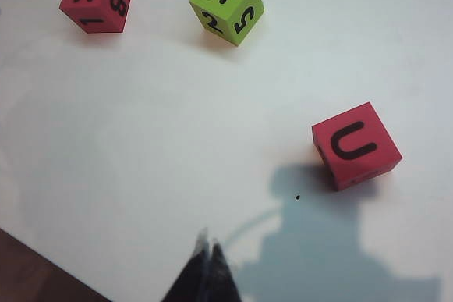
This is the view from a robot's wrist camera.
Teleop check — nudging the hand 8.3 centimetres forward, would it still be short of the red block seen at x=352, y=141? yes
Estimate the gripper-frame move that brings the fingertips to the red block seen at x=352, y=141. 91 millimetres to the right / 80 millimetres down / 162 millimetres forward.
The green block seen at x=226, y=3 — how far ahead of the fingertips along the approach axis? Approx. 288 millimetres.
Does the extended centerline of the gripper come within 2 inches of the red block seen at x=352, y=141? no
